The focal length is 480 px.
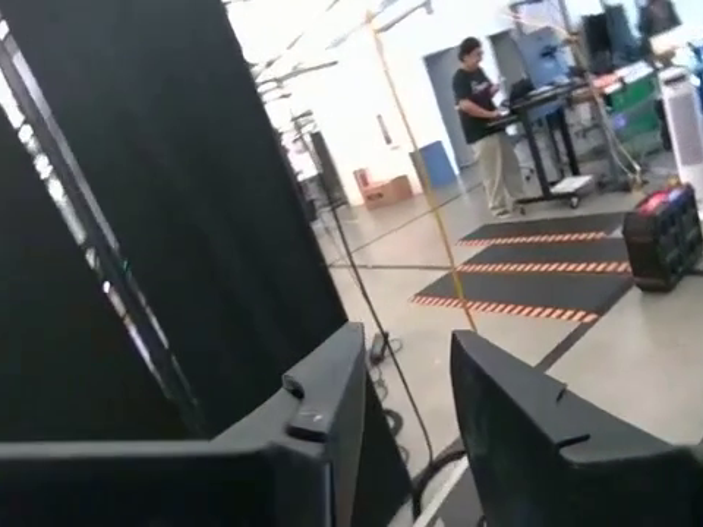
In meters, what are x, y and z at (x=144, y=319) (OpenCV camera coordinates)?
(-0.451, 0.123, 1.056)

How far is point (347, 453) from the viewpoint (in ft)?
0.232

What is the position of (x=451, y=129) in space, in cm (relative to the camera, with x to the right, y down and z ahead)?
(117.5, -156.1, 548.7)

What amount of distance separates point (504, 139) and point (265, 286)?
3548 millimetres

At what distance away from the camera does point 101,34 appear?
3.417ft

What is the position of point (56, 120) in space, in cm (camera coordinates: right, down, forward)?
(-59.3, -28.7, 98.1)

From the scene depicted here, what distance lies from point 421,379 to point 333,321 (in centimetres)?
104.4

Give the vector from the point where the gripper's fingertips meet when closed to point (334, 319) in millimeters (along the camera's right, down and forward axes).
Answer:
(-64, 148, 1309)

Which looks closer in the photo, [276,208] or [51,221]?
[51,221]

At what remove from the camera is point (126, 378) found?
1.026 meters

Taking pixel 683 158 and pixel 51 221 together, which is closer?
pixel 51 221

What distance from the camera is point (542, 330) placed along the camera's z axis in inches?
89.40

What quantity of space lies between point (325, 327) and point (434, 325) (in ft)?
5.032

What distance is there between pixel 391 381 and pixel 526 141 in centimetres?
293.7

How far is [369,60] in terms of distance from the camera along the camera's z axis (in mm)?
5424

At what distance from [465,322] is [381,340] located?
516 mm

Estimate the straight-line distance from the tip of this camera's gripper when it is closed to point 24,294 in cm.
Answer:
105.4

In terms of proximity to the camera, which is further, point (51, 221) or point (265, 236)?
point (265, 236)

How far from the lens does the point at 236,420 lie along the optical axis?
1182mm

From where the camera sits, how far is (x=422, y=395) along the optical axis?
2152mm

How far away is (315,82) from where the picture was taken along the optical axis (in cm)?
539.1

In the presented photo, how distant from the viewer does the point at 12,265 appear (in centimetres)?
93.2

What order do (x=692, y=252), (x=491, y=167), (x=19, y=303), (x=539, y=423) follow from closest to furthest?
1. (x=539, y=423)
2. (x=19, y=303)
3. (x=692, y=252)
4. (x=491, y=167)

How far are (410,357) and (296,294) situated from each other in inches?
53.92

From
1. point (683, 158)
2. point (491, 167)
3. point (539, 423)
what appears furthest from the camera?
point (491, 167)

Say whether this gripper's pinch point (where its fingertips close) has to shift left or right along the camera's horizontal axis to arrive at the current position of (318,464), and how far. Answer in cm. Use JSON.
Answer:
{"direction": "left", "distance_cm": 1.9}

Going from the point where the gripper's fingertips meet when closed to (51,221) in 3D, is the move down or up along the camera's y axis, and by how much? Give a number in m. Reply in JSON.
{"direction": "up", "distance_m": 0.102}
